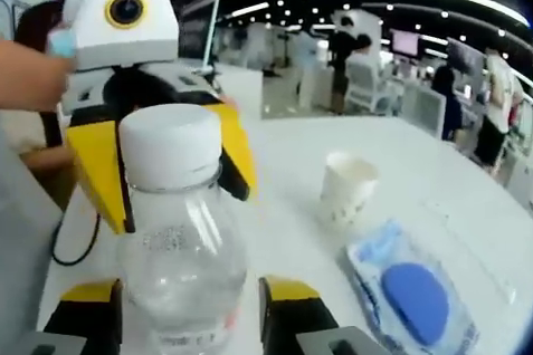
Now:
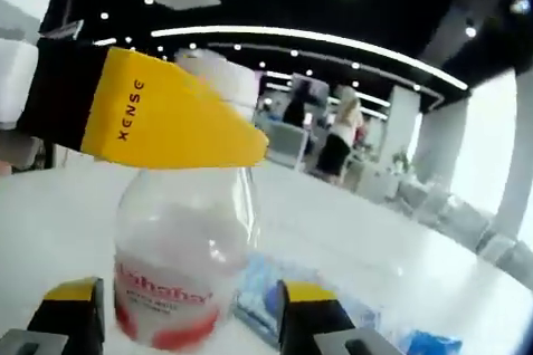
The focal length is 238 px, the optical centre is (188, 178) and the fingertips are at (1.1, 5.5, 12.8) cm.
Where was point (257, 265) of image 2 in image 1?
[385, 235]
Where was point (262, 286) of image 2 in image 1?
[383, 258]
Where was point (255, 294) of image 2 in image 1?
[373, 265]
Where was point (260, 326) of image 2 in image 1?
[367, 301]
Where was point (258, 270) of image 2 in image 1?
[385, 241]
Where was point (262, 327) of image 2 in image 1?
[368, 302]
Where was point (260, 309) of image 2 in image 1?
[373, 282]
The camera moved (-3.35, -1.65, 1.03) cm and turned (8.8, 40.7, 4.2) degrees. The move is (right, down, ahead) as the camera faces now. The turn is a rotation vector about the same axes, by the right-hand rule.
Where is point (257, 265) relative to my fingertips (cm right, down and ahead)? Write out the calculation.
Same point in image 1: (385, 235)
Lens distortion: too large to triangulate
Estimated depth ≈ 28.2 cm
Right of the camera ≈ 8.9 cm
Down from the camera ≈ 11.1 cm
Offset = (right, down, depth) - fingertips = (8.9, 11.1, 28.2) - (1.1, 5.5, 12.8) = (7.8, 5.6, 15.4) cm
Between the fingers? no
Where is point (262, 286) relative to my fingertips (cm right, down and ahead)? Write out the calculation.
Same point in image 1: (383, 258)
Lens distortion: too large to triangulate
Estimated depth ≈ 26.0 cm
Right of the camera ≈ 9.1 cm
Down from the camera ≈ 13.2 cm
Offset = (right, down, depth) - fingertips = (9.1, 13.2, 26.0) - (1.1, 5.5, 12.8) = (8.0, 7.7, 13.2) cm
Between the fingers? no
